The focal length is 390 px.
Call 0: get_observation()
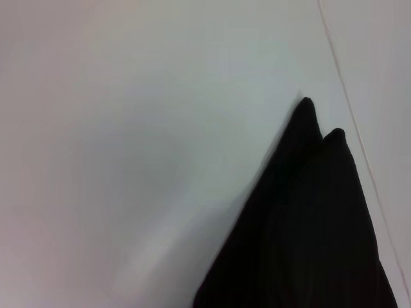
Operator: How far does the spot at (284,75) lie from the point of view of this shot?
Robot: 28.1 cm.
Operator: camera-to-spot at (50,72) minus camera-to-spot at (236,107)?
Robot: -8.5 cm.
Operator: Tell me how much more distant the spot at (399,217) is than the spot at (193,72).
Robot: 26.7 cm.
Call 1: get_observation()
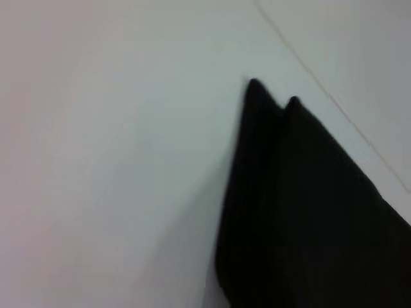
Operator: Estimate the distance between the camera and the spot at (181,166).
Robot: 22.4 cm.
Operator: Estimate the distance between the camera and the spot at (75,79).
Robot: 19.1 cm.
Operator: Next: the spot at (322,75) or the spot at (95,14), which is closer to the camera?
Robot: The spot at (95,14).
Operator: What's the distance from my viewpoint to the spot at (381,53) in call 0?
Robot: 44.4 cm.
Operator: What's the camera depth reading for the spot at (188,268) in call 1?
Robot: 20.8 cm.
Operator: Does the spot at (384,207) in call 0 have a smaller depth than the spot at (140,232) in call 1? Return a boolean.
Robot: False
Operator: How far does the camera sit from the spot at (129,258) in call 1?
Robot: 18.6 cm.
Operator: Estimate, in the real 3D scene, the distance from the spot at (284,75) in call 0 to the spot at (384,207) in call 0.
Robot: 23.9 cm.
